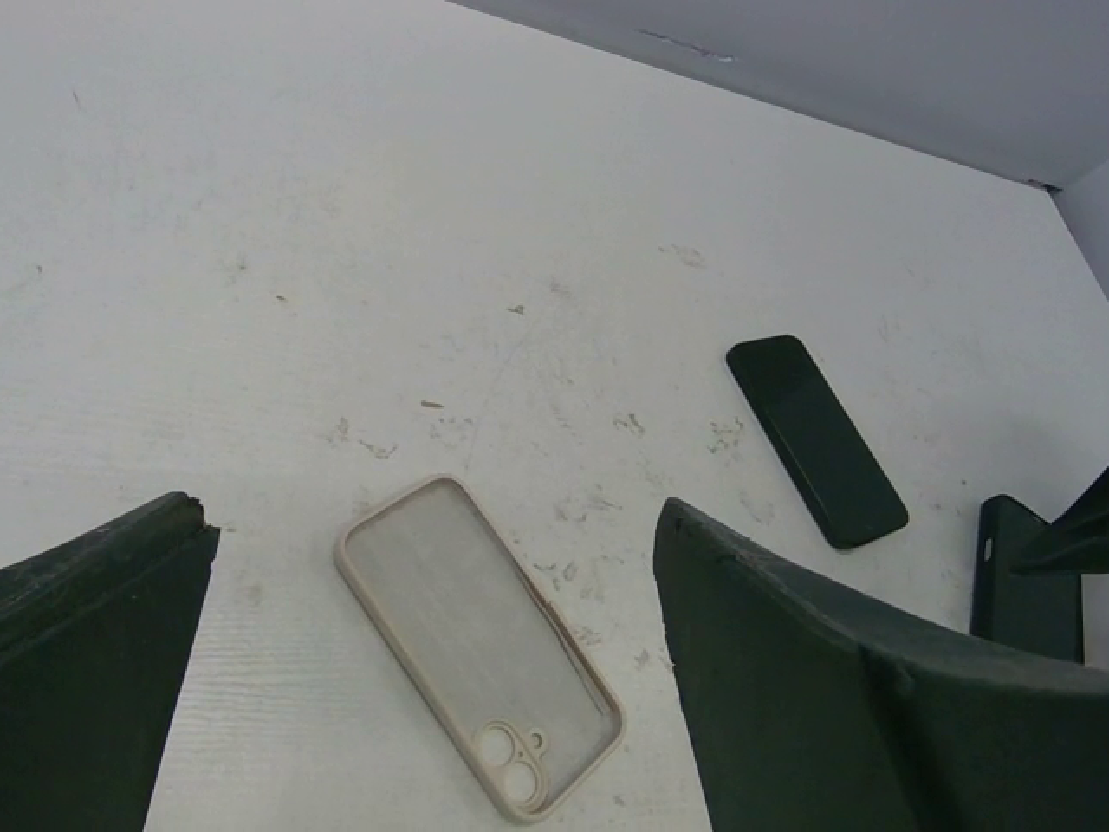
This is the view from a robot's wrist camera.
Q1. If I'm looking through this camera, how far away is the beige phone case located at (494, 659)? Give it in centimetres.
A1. 34.7

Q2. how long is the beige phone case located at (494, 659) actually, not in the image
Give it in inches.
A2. 6.0

